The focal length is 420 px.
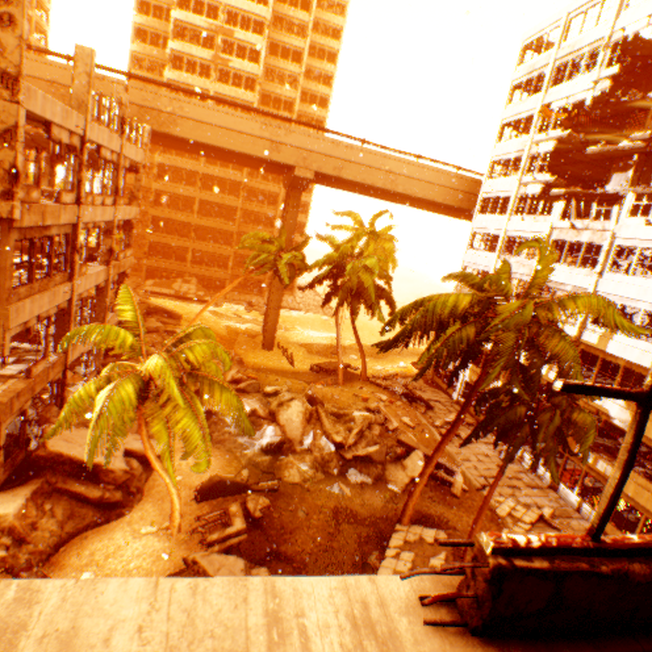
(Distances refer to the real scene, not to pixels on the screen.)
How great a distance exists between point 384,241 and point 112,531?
122ft

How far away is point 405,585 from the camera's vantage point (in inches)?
78.8

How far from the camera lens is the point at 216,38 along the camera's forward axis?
155ft

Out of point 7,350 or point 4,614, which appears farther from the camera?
point 7,350

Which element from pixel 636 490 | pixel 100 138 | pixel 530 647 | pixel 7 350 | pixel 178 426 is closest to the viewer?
pixel 530 647

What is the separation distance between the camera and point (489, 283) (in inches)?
520

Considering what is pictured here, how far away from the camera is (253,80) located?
170 feet

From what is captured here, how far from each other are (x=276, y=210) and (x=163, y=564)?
1955 inches

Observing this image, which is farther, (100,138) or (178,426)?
(100,138)

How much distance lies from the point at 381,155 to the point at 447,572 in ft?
126

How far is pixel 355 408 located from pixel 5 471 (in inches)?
686

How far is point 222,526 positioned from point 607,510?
15.7 m

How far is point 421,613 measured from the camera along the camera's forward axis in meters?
1.87

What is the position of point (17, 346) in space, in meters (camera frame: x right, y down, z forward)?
(-12.40, 0.82, 17.49)

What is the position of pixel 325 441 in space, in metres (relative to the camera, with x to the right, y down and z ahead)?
(0.01, 5.95, 21.84)

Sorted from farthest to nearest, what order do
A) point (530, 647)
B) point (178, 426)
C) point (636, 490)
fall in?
point (636, 490), point (178, 426), point (530, 647)

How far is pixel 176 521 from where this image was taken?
49.4 ft

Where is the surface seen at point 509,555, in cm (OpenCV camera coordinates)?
(81, 100, 182)

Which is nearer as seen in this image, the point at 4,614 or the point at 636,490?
the point at 4,614

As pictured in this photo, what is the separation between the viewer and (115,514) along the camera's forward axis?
50.4 ft

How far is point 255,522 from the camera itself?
54.7ft

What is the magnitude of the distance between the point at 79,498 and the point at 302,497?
8587mm

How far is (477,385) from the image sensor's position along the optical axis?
15.5 meters
